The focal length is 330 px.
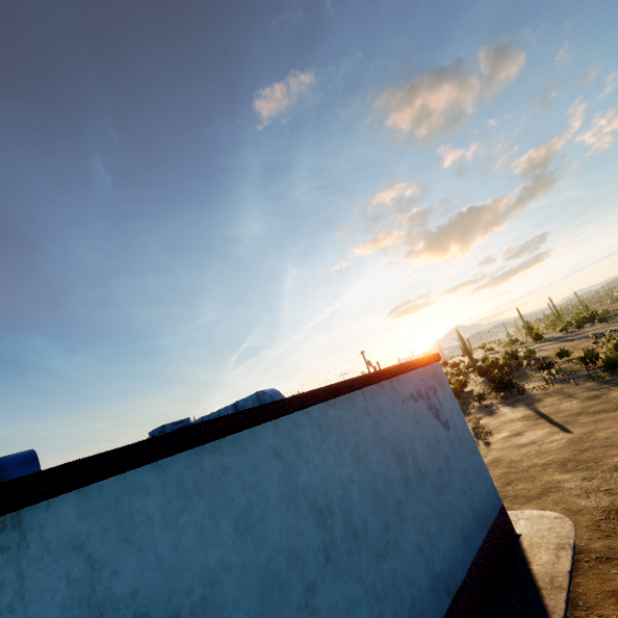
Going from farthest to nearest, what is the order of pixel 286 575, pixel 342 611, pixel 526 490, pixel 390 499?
pixel 526 490 > pixel 390 499 > pixel 342 611 > pixel 286 575

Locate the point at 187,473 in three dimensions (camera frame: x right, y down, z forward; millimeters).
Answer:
(-1435, 1971, 3901)

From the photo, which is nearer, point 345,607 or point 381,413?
point 345,607

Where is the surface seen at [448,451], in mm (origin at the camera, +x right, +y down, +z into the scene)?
(3455, 3550, 8254)

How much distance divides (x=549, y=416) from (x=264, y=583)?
20623 mm

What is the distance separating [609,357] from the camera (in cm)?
2394

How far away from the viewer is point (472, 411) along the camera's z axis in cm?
2754

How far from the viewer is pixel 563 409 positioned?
19266 millimetres

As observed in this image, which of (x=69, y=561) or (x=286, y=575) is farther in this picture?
(x=286, y=575)

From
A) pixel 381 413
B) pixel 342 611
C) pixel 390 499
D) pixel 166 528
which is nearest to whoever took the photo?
pixel 166 528

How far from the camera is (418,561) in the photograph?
5898 mm

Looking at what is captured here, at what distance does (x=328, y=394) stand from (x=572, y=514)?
27.0 ft

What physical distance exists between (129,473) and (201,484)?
0.84m

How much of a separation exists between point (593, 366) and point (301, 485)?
33.7m

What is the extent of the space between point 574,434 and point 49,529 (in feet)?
60.9

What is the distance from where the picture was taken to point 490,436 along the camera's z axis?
62.1 feet

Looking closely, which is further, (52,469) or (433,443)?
(433,443)

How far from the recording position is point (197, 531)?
12.2ft

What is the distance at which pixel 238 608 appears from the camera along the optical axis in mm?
3664

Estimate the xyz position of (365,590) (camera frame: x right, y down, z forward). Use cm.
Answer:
(83, 417, 489)

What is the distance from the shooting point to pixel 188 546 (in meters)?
3.59

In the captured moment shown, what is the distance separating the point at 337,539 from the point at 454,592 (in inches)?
125

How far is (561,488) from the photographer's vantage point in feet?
34.1
